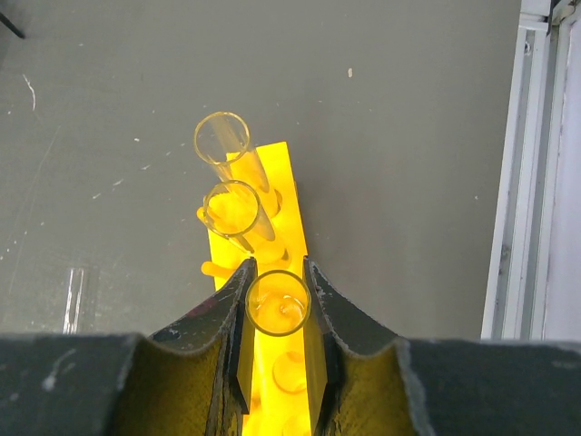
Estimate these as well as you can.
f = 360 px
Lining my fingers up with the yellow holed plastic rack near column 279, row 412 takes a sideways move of 0.2cm to the left.
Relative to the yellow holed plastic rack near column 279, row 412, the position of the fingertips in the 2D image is higher.
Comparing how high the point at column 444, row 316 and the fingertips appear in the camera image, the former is lower.
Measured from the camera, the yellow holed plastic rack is 18.4cm away.
